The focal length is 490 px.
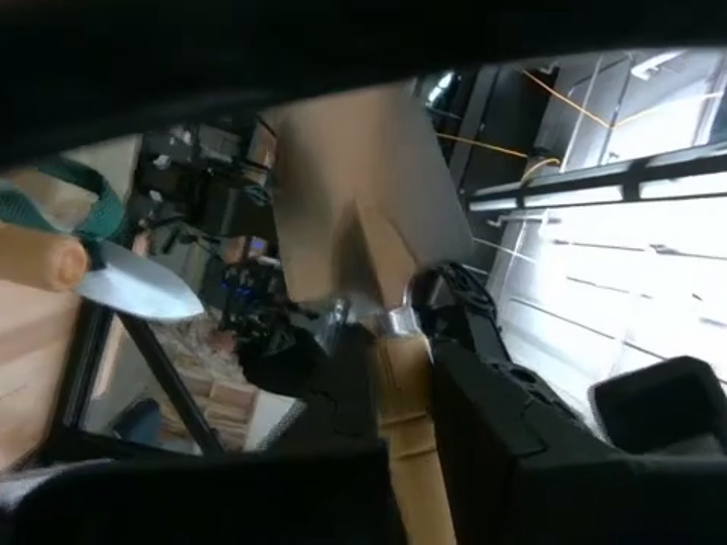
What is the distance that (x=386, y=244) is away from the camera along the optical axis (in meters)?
0.101

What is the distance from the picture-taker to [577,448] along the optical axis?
0.205ft

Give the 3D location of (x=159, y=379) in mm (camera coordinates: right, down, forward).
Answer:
(-270, 142, 658)

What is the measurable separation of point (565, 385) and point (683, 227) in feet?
4.319

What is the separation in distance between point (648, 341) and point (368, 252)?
3213 mm

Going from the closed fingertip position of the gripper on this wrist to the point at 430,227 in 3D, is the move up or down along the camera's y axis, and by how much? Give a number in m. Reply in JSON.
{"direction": "up", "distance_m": 0.030}

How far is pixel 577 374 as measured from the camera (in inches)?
131.56

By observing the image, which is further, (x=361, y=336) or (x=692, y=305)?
(x=692, y=305)

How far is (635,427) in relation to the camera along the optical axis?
174mm

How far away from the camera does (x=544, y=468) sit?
58 mm

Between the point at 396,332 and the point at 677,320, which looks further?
the point at 677,320

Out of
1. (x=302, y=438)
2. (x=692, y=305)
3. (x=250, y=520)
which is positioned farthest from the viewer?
(x=692, y=305)

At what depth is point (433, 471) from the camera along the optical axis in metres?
0.097

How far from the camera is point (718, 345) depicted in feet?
7.691

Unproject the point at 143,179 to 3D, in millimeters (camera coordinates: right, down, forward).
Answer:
(-278, -118, 628)

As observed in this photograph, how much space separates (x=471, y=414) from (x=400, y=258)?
3.6cm

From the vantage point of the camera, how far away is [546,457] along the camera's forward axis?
61mm

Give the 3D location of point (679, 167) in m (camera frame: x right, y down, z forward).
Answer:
(1.238, -0.413, 1.870)

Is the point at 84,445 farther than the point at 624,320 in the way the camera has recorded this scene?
No

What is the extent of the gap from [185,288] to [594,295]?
11.939 feet

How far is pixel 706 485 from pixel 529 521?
0.029 metres

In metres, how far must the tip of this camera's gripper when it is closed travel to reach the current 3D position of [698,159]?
2.129

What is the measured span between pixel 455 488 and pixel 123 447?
702 mm

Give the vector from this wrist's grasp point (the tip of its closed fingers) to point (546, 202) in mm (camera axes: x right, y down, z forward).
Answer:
(1169, -476, 3028)

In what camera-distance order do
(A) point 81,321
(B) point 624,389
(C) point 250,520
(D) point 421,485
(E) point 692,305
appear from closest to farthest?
1. (C) point 250,520
2. (D) point 421,485
3. (B) point 624,389
4. (A) point 81,321
5. (E) point 692,305

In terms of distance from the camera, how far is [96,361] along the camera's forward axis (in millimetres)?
681

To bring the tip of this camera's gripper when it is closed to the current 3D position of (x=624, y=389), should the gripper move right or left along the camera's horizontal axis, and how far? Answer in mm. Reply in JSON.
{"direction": "right", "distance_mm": 85}
